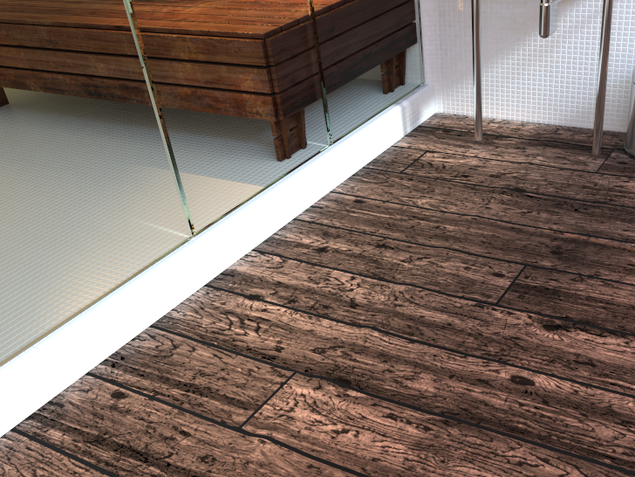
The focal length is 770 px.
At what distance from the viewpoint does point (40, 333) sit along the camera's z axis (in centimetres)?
173

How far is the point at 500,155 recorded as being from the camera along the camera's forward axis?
266 centimetres

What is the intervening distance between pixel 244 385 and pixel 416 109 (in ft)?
5.18

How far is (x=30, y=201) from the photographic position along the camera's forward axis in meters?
1.64

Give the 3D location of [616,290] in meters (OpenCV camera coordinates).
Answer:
(0.73, 0.13, 1.86)

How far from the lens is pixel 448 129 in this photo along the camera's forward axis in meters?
2.93

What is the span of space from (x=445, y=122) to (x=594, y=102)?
1.85 feet

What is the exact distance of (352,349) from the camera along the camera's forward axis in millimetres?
1787

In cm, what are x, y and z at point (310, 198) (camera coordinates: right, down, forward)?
(-2, -13, 246)

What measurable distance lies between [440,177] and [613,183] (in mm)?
547

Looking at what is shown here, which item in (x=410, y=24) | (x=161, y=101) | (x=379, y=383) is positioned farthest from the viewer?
(x=410, y=24)

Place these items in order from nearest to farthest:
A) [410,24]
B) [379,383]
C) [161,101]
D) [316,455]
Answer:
[316,455] → [379,383] → [161,101] → [410,24]

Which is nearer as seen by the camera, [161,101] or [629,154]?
[161,101]

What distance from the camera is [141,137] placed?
186cm

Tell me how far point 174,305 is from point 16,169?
58 centimetres

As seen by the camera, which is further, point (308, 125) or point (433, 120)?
point (433, 120)

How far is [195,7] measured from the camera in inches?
76.0

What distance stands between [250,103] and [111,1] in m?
0.54

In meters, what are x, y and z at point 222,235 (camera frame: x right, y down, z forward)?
(-0.26, -0.01, 2.14)

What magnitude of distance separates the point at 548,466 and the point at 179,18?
1308 mm

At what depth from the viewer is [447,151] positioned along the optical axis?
2743 millimetres

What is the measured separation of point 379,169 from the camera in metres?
2.67

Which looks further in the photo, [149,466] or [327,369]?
[327,369]
